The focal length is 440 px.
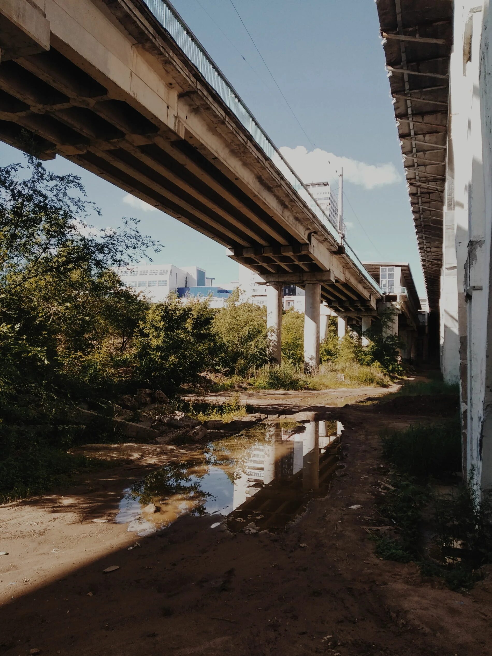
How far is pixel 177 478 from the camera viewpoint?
7281 mm

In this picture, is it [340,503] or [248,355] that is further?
[248,355]

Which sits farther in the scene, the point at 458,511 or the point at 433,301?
the point at 433,301

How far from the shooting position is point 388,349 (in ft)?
106

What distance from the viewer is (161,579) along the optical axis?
13.0 feet

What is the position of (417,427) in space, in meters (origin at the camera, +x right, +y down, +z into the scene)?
(3.95, 2.29, 10.27)

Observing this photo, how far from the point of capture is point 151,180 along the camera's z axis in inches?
581

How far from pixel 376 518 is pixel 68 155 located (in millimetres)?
11985

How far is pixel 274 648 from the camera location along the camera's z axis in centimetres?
302

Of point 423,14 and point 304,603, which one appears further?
point 423,14

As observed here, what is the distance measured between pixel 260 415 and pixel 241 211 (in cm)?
883

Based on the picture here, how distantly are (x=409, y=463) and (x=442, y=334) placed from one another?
23130 millimetres

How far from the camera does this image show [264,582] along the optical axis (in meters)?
3.97

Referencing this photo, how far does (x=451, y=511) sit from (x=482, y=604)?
1.67 m

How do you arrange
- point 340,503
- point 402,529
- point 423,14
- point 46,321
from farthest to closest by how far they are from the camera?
point 423,14 → point 46,321 → point 340,503 → point 402,529

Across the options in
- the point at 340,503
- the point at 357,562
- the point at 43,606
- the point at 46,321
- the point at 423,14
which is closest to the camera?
the point at 43,606

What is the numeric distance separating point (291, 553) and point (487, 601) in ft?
5.98

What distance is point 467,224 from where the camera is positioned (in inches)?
315

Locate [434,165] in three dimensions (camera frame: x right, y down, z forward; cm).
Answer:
(797, -684, 1877)

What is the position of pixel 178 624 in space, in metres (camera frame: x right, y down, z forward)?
(-0.50, 2.19, 3.28)

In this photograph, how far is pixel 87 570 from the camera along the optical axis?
13.5ft

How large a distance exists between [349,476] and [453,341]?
16.9 meters

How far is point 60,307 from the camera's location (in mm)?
9109
